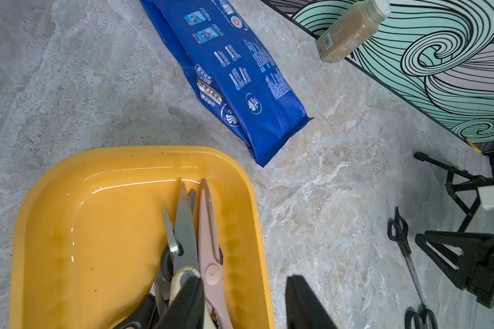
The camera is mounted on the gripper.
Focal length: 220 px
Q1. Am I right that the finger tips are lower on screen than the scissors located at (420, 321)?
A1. no

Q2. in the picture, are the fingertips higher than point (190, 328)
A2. yes

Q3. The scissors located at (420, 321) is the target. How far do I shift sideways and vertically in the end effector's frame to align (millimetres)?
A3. 283 mm to the right / 289 mm down

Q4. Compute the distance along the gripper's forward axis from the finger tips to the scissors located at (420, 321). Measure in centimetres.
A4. 14.7 cm

